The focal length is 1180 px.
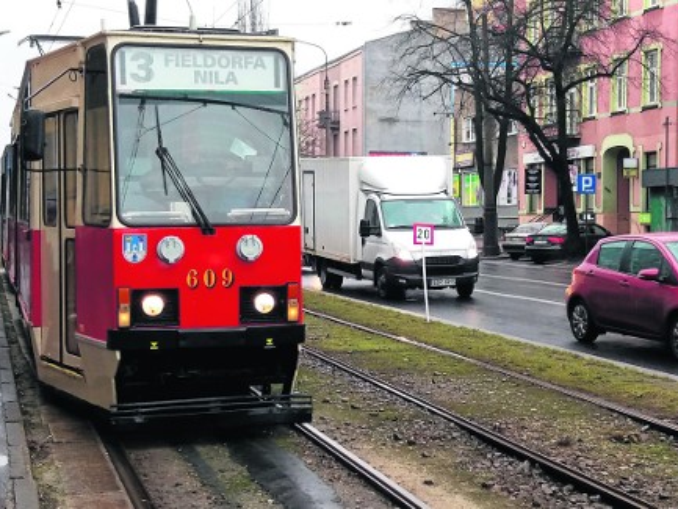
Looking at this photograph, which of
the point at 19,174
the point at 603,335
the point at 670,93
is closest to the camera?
the point at 19,174

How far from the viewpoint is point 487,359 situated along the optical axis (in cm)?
1400

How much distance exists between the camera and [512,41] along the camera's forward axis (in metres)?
39.0

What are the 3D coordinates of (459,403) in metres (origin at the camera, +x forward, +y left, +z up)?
(10.92, -1.12, -1.38)

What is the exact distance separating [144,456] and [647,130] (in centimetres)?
3862

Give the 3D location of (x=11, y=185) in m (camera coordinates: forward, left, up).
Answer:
(15.94, 4.42, 0.93)

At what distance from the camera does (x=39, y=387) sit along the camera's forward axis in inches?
459

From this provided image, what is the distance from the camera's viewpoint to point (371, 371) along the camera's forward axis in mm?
13005

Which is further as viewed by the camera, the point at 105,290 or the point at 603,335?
the point at 603,335

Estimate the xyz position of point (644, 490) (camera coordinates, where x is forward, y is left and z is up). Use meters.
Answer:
(7.50, -1.95, -1.51)

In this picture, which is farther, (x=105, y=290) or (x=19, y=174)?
(x=19, y=174)

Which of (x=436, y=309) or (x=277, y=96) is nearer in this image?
(x=277, y=96)

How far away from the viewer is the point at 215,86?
896cm

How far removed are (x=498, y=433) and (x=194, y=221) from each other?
9.78 feet

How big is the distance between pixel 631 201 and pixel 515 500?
40.0 m

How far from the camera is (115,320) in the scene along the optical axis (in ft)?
27.9

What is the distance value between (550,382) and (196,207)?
491cm

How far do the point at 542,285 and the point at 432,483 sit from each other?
21.7 m

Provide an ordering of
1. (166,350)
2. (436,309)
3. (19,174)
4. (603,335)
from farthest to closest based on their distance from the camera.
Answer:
1. (436,309)
2. (603,335)
3. (19,174)
4. (166,350)

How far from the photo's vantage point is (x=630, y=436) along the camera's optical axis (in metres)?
9.16

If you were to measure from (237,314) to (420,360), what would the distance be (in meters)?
5.37

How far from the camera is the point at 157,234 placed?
8600mm

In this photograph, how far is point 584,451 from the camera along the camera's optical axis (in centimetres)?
869
